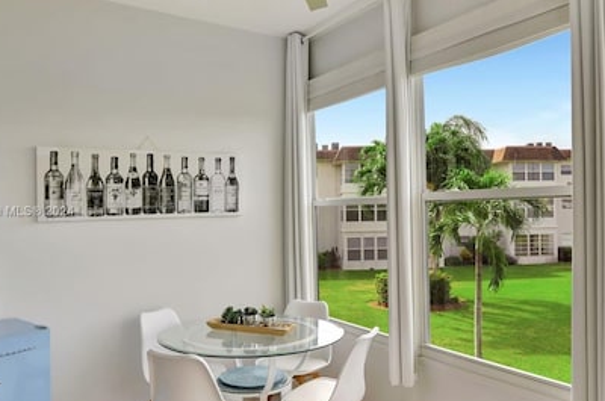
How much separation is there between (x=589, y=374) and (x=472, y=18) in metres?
1.84

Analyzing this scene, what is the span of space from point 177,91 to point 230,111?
1.38ft

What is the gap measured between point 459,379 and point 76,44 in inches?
127

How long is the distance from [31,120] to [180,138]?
934 mm

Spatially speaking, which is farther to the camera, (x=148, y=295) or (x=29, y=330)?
(x=148, y=295)

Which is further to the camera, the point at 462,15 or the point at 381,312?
the point at 381,312

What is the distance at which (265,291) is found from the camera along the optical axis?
427cm

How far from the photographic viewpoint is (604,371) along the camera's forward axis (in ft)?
6.25

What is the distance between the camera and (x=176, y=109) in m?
3.97

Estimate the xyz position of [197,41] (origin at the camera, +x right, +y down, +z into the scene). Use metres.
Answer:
(-0.77, -1.19, 4.05)

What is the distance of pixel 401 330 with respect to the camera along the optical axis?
3040 millimetres

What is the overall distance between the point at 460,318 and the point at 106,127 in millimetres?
2667

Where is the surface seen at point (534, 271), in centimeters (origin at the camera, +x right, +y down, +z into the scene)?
(122, 37, 259)

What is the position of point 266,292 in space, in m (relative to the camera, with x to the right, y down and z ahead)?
(-0.28, 0.75, 4.28)

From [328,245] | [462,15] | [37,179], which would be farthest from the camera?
[328,245]

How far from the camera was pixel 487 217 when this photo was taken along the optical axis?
2.81 meters

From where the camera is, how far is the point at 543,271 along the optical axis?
8.37ft

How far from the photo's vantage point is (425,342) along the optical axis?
10.3 ft

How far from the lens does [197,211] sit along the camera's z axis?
4001mm

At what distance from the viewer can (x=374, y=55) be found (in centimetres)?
348

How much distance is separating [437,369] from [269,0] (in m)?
2.64

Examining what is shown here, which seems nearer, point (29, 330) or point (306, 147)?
point (29, 330)

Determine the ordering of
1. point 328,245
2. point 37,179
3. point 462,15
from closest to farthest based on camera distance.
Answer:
1. point 462,15
2. point 37,179
3. point 328,245
